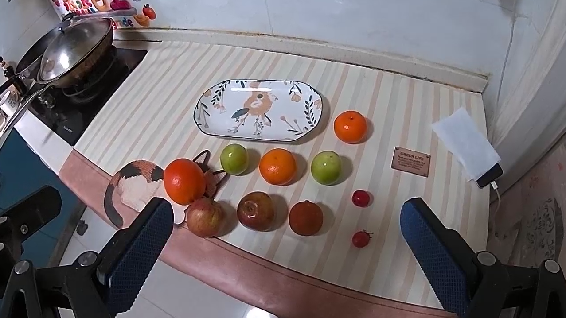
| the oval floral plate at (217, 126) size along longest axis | 27.7 centimeters |
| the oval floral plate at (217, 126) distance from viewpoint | 57.0 centimeters |
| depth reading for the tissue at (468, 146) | 45.4 centimeters |
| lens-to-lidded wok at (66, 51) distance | 60.6 centimeters |
